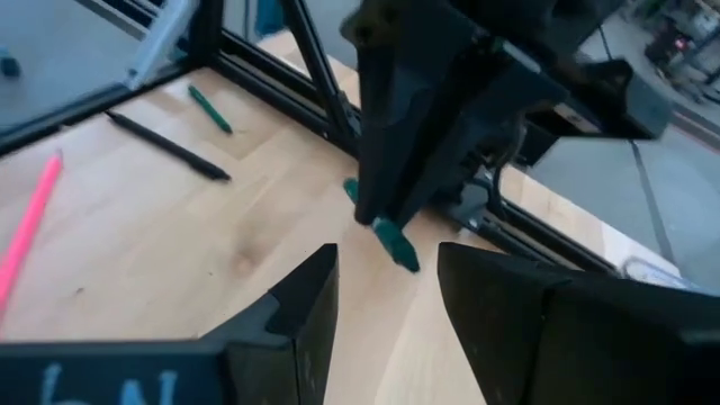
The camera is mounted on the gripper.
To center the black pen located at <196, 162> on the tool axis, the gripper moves 18 cm left and 4 cm down.
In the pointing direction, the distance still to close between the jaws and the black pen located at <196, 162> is 27 cm.
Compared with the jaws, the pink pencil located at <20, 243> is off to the left.
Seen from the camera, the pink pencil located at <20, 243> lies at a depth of 27 cm.
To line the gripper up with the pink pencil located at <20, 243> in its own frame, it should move 27 cm left and 7 cm down.
